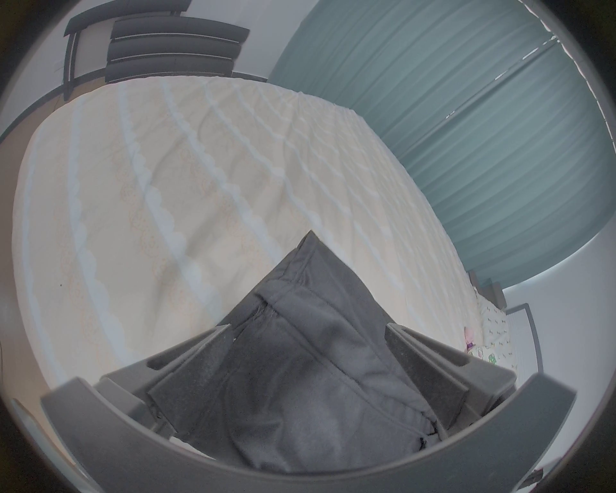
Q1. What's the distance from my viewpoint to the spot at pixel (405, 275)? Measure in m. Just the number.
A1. 0.31

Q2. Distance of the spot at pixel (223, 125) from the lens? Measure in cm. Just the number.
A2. 21

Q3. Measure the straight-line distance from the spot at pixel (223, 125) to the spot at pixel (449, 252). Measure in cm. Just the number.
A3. 106

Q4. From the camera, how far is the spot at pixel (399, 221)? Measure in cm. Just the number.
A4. 41

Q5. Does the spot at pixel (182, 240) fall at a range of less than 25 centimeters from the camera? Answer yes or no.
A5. Yes.

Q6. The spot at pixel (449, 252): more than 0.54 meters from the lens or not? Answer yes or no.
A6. Yes.

